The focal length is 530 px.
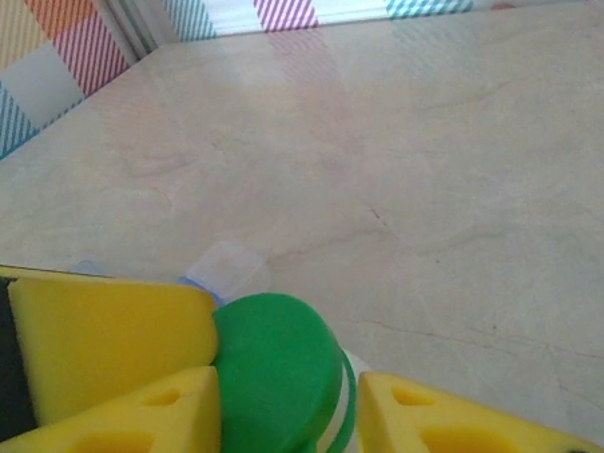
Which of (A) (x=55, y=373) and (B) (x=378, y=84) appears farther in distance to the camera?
(B) (x=378, y=84)

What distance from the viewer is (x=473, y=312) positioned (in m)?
0.226

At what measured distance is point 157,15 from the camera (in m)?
0.728

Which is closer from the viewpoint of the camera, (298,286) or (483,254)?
(483,254)

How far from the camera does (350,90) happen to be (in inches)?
16.56

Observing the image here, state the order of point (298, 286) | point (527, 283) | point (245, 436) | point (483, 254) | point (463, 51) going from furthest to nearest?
1. point (463, 51)
2. point (298, 286)
3. point (483, 254)
4. point (527, 283)
5. point (245, 436)

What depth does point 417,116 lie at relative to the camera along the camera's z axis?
1.166ft

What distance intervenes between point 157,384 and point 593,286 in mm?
192

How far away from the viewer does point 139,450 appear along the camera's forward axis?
2.82 inches

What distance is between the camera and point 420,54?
16.77 inches

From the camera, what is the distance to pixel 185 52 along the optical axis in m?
0.668

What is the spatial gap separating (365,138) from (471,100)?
2.88 inches

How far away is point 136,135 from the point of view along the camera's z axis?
512mm

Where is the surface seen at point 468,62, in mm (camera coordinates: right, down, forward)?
(123, -122, 388)

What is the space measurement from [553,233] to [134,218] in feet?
0.919

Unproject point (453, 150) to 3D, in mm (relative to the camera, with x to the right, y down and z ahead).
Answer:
(90, -46, 314)

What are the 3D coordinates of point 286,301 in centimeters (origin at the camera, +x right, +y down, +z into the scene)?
(-0.3, 1.6, 11.4)

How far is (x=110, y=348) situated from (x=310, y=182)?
26.8 cm

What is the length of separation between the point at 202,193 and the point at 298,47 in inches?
9.25

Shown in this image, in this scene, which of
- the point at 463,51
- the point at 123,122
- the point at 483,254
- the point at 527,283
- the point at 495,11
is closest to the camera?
the point at 527,283

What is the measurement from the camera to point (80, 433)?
0.069 meters

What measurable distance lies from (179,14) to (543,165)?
0.576 m
